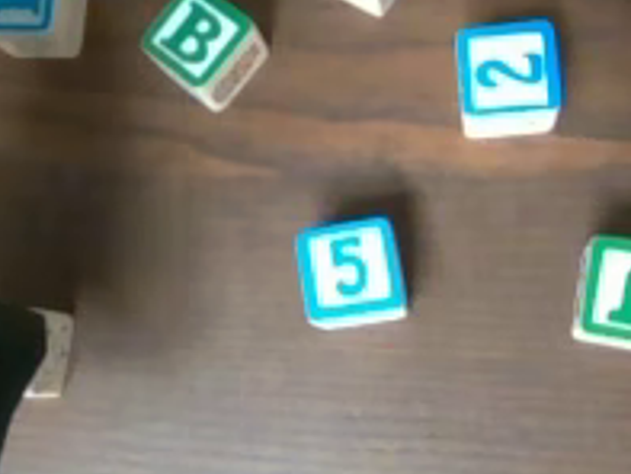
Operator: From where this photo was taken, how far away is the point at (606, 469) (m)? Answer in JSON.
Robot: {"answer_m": 0.344}
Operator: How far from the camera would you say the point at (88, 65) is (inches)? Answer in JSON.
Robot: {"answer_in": 15.4}
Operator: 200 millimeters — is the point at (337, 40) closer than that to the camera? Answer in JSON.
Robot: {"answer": false}
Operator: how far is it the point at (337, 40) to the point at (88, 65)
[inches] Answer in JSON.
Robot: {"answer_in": 3.8}
